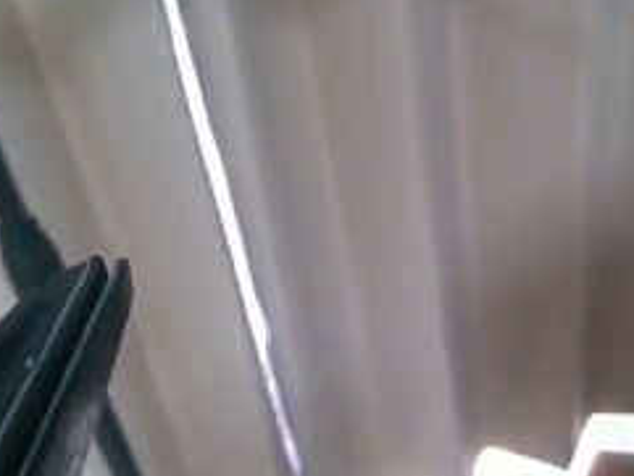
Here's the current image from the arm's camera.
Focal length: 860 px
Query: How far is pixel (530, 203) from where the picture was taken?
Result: That's 91.7 cm.
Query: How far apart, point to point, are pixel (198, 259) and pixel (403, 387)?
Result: ~34.8 cm
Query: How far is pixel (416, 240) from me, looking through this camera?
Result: Maybe 91.4 cm.
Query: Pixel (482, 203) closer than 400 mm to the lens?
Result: No
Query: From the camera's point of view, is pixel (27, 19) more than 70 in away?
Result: No
